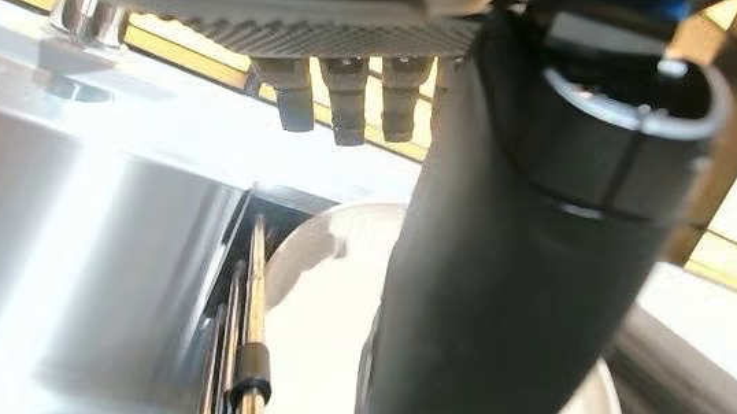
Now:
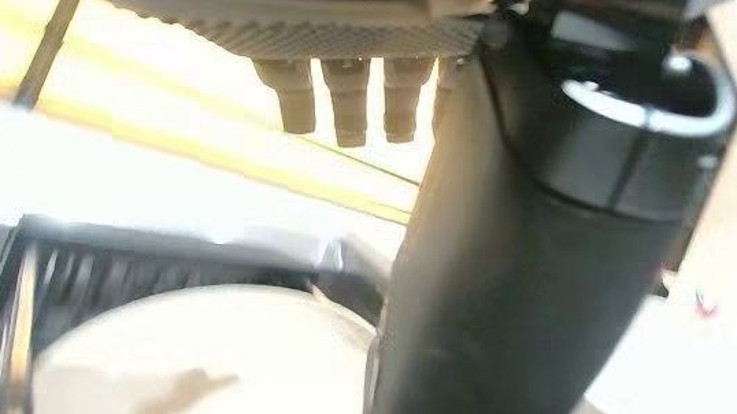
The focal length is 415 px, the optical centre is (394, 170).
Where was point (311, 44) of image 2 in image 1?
on the gripper
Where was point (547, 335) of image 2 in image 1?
on the gripper
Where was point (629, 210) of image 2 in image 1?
on the gripper
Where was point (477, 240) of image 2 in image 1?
on the gripper
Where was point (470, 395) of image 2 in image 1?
on the gripper
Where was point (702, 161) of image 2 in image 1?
on the gripper
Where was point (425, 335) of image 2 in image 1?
on the gripper
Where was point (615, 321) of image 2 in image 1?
on the gripper
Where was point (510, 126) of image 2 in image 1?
on the gripper
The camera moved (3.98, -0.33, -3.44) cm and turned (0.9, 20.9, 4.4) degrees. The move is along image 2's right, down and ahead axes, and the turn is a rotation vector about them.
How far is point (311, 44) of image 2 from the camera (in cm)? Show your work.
Match in image 1: it moves with the camera, so can't triangulate
Estimated depth ~ 7.2 cm
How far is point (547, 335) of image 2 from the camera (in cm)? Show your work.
Match in image 1: it moves with the camera, so can't triangulate
Estimated depth ~ 6.5 cm
